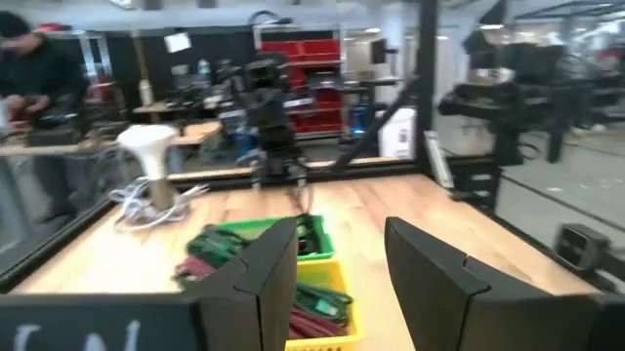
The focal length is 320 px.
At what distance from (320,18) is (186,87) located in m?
2.093

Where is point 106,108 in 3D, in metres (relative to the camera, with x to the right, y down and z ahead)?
(-1.431, -0.480, 2.154)

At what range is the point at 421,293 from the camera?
7.8cm

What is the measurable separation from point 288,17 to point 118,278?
4472mm

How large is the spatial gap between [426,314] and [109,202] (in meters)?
0.753

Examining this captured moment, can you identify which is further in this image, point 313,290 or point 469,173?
point 469,173

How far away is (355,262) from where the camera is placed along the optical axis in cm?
43.8

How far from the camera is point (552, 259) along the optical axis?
0.418 metres

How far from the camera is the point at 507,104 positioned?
2.588 feet

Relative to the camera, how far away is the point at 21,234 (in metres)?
2.353

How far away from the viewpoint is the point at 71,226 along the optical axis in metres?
0.557

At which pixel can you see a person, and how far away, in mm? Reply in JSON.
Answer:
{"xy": [29, 68], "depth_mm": 1846}

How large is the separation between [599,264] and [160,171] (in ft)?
2.221

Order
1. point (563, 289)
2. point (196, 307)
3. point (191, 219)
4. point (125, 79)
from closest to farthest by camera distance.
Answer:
point (196, 307) < point (563, 289) < point (191, 219) < point (125, 79)

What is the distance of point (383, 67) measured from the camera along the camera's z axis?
4.034m

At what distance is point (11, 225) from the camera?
2.363 metres

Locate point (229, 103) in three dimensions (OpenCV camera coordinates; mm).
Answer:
(-161, -139, 590)

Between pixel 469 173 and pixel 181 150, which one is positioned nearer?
pixel 469 173
